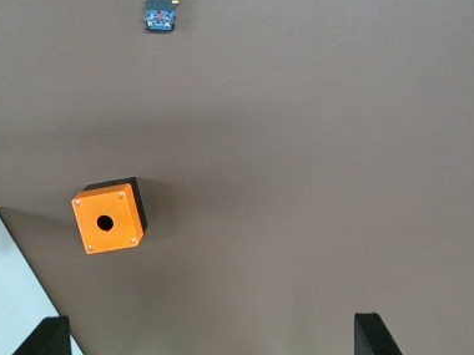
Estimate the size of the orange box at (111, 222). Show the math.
True size ≈ 8.9 cm
Opposite edges: (102, 183), (118, 248)
Size in the image = √((118 - 102)² + (248 - 183)²) = 67 px
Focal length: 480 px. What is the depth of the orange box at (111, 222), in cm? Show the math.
Depth = focal length × true size / size in the image = 480 × 8.9 / 67 = 63.8 cm
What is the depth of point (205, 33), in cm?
62.6
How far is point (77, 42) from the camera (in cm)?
63.1
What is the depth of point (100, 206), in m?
0.62
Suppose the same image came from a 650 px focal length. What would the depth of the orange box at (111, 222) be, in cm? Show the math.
Depth = focal length × true size / size in the image = 650 × 8.9 / 67 = 86.3 cm
